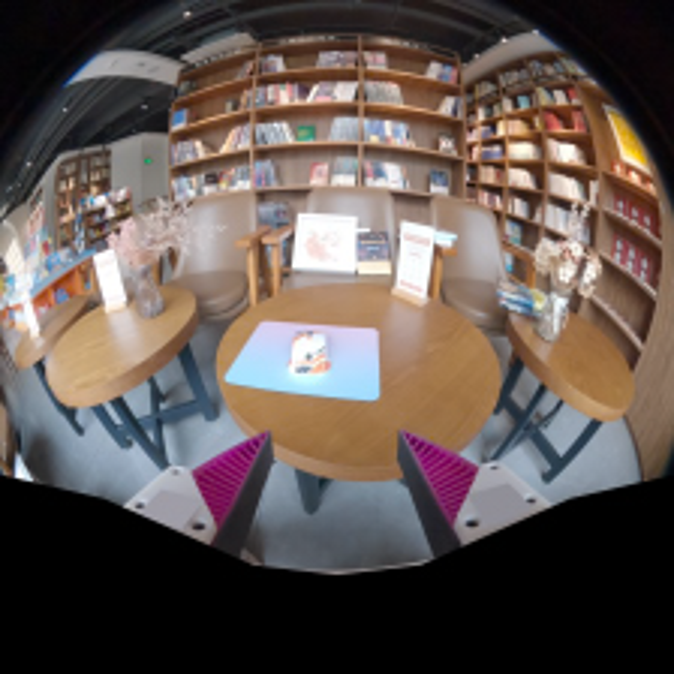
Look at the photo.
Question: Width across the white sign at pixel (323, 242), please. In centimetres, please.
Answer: 26

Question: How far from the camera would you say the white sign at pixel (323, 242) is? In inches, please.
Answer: 46

